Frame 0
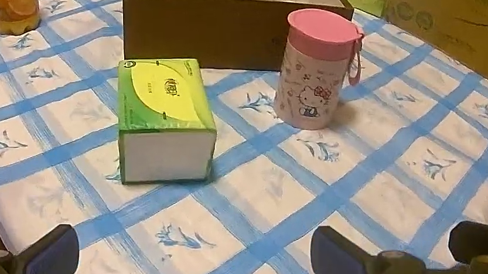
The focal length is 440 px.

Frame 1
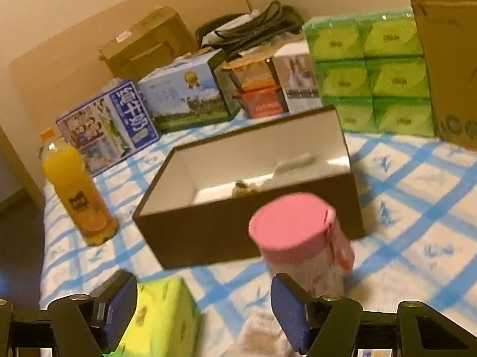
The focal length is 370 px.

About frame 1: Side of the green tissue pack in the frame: right.
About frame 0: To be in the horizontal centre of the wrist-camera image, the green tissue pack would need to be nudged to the right.
